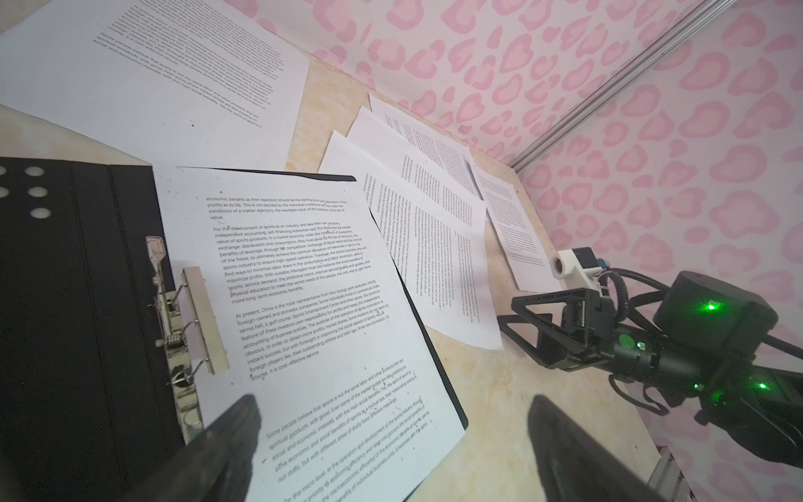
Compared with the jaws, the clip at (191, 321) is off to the left.
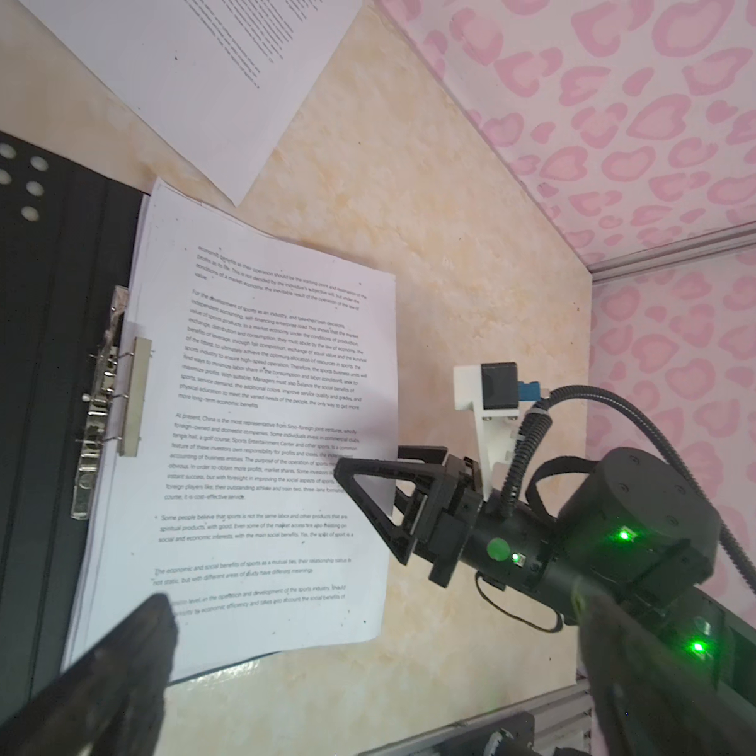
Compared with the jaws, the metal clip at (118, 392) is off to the left.
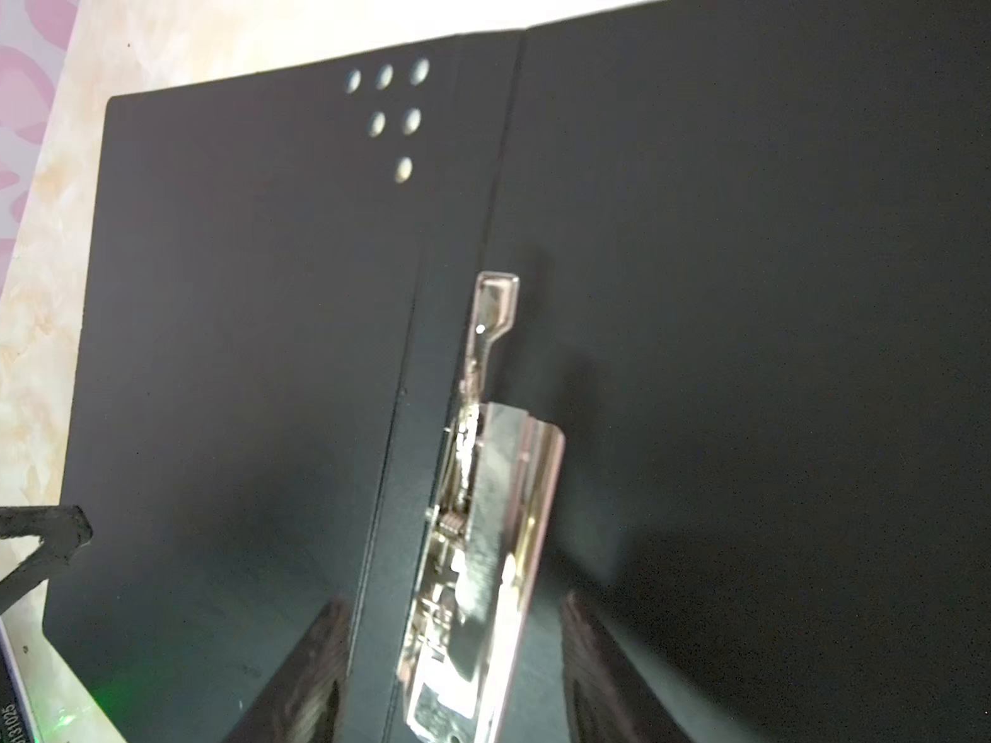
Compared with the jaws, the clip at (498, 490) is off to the right.
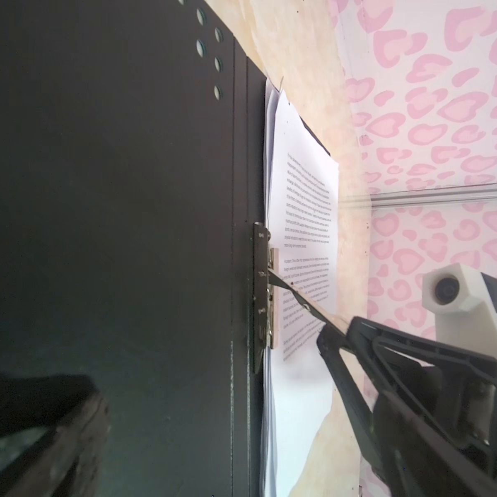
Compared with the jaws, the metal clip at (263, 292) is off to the right.
